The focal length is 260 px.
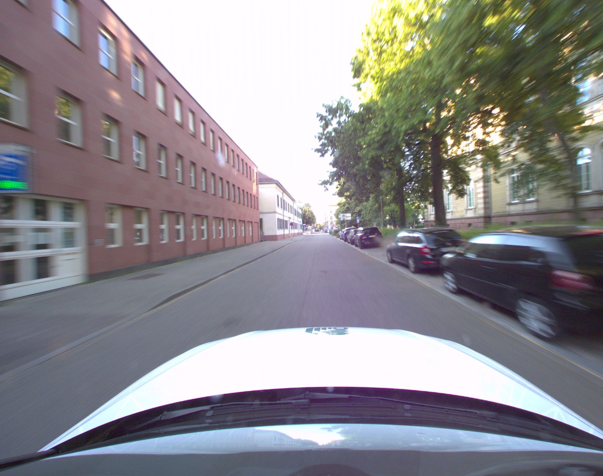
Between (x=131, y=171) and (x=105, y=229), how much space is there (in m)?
2.61

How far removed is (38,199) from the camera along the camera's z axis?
743 centimetres

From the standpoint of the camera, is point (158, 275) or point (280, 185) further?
point (280, 185)

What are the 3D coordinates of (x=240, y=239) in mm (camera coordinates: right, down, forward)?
(-5577, 123, 24900)

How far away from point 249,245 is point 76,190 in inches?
739

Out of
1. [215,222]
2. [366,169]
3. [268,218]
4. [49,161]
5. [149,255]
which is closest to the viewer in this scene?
[49,161]

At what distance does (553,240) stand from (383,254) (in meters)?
11.3

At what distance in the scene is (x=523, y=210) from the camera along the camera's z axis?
72.1 ft

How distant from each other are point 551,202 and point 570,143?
698 inches

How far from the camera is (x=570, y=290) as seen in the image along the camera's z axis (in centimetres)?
293

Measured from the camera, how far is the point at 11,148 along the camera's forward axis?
5857 mm

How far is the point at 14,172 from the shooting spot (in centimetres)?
587

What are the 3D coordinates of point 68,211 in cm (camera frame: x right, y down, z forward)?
(-690, -81, 841)

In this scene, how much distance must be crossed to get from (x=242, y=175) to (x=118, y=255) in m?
17.2

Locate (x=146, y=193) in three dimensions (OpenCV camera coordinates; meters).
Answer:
(-6.37, -1.84, 11.38)

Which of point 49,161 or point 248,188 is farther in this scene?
point 248,188

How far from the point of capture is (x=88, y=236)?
8652mm

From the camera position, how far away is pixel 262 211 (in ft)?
123

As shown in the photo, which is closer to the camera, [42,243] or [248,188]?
[42,243]

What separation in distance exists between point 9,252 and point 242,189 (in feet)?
64.8

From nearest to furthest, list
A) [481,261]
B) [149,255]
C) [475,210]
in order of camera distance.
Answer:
[481,261]
[149,255]
[475,210]

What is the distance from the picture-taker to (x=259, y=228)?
108 feet

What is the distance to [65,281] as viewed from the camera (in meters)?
8.13
